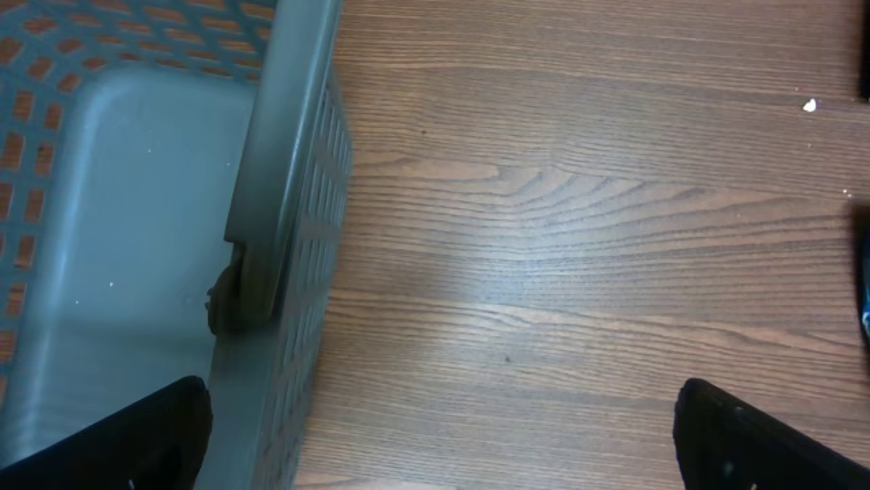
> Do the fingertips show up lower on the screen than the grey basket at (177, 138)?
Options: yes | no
yes
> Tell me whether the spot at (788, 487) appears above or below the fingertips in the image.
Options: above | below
below
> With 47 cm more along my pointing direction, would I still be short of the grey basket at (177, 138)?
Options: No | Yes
No
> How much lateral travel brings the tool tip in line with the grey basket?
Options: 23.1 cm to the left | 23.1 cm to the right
23.1 cm to the left
